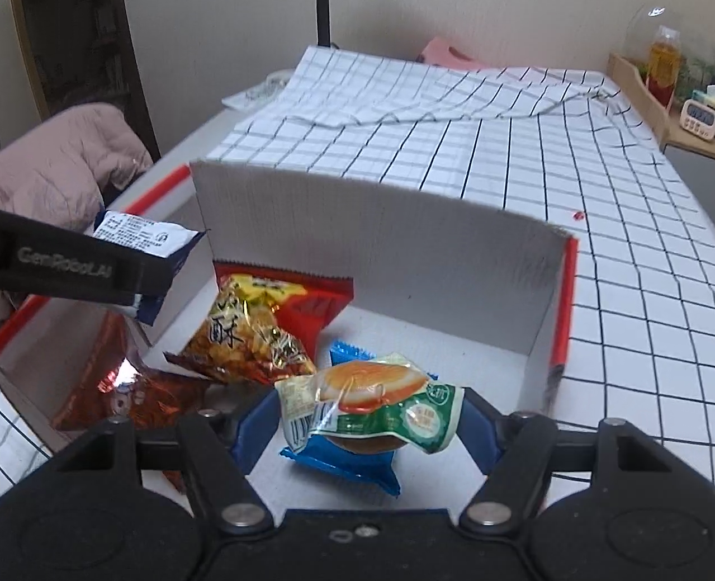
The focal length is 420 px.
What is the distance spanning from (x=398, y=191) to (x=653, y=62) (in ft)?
2.392

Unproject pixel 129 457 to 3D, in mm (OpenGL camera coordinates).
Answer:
(-46, -33, -70)

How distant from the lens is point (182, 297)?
12.88 inches

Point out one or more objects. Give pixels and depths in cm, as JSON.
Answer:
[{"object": "red-yellow packet", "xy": [260, 331], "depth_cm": 23.5}]

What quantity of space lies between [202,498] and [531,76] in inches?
33.28

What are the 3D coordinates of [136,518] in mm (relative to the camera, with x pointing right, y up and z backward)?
(-34, -35, -50)

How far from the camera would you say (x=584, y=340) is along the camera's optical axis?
11.22 inches

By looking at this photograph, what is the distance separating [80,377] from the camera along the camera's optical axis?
22.3 cm

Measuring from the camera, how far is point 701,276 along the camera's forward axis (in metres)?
0.325

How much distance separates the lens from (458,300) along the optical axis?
27.3 cm

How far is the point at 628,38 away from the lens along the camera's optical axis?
2.044 feet

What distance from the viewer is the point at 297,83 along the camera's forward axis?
717 millimetres

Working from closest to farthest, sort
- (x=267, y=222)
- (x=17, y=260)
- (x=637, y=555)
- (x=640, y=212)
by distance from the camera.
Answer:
(x=637, y=555), (x=17, y=260), (x=267, y=222), (x=640, y=212)

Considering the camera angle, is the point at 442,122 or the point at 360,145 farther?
the point at 442,122

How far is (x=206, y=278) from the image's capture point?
0.351 meters

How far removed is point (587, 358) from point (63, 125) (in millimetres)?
1144

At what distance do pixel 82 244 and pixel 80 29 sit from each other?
3614mm

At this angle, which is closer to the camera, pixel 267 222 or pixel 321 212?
pixel 321 212
